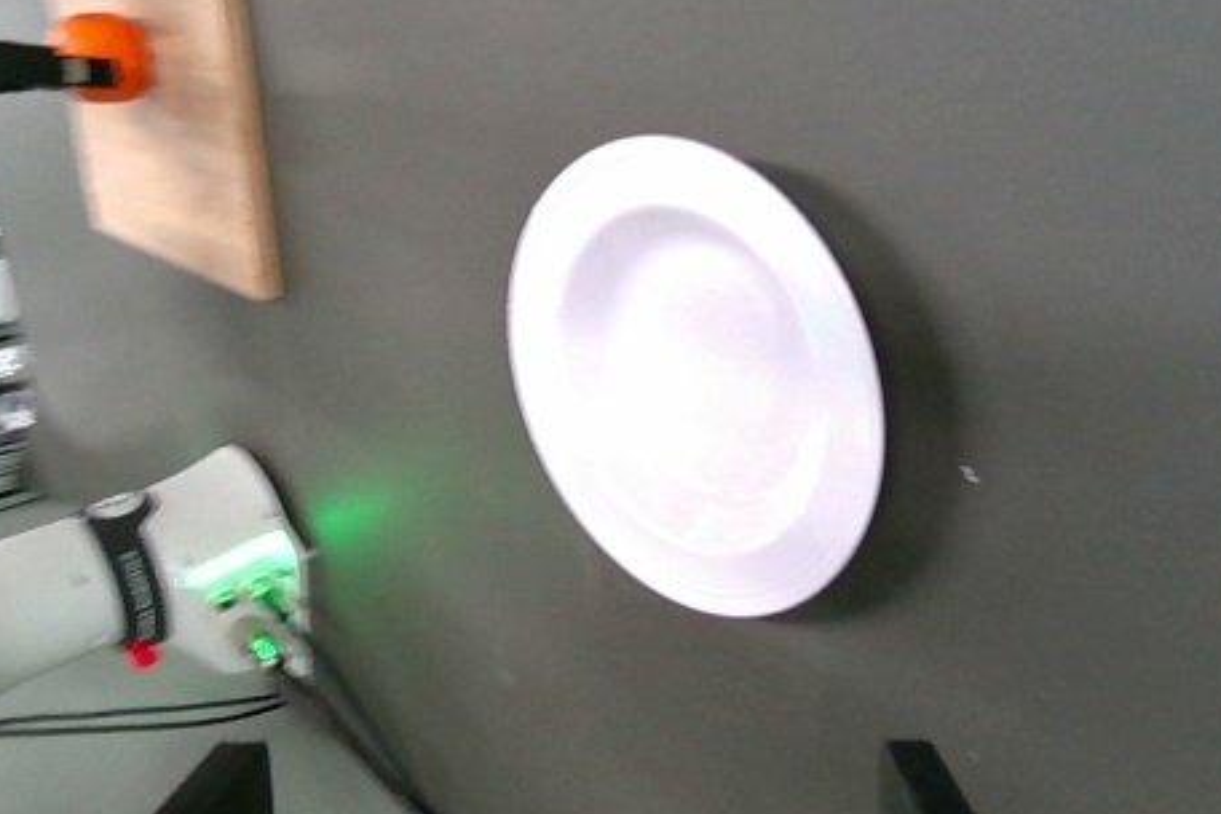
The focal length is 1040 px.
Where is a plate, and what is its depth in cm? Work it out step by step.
Position in the image: (689, 346)
Edge pixels: (592, 150), (800, 600)
Size in pixels = √((800 - 592)² + (600 - 150)²) = 496 px
Physical size ≈ 21.4 cm
Depth = focal length × physical size / size in pixels = 1040 × 21.4 / 496 = 44.9 cm
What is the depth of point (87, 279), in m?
1.097
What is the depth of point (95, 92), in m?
0.805
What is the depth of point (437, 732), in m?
0.803
